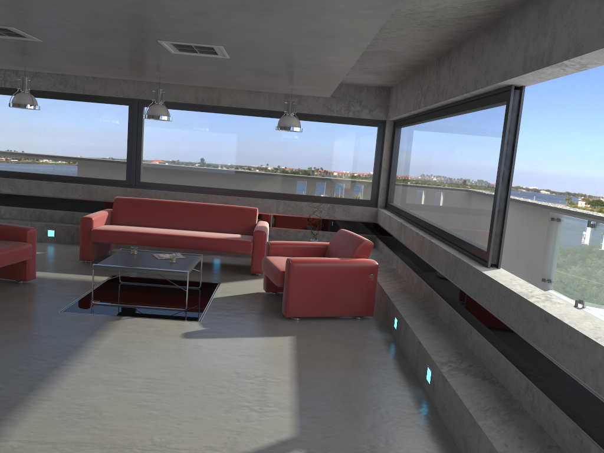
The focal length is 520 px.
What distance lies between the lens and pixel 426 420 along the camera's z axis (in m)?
3.68

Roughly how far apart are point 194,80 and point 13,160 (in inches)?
157

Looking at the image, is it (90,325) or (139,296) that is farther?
(139,296)

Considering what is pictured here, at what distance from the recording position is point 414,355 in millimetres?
4536

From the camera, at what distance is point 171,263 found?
597 cm

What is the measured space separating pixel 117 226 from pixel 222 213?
1.54 m

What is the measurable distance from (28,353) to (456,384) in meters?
3.34

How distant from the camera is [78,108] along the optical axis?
879cm

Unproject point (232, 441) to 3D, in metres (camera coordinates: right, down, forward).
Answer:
(-0.43, 1.32, 3.21)

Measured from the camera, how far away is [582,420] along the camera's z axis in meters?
2.70

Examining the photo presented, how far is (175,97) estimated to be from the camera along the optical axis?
8662 millimetres

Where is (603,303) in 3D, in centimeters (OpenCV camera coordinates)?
(376, 96, 654)

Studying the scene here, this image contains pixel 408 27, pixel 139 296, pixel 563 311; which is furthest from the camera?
pixel 139 296

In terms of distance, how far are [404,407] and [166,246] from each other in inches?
176

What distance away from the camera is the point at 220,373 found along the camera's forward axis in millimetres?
4158

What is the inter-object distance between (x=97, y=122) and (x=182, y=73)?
3080 mm

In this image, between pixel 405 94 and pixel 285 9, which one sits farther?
pixel 405 94

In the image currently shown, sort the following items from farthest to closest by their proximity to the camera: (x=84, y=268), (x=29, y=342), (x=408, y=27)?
(x=84, y=268) > (x=408, y=27) > (x=29, y=342)

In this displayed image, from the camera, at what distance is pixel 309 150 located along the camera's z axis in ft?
29.5

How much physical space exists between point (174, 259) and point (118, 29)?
8.82ft

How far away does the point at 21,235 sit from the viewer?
604cm

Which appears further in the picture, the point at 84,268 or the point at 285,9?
the point at 84,268

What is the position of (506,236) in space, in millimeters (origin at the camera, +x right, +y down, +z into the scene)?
(3619, 172, 9237)
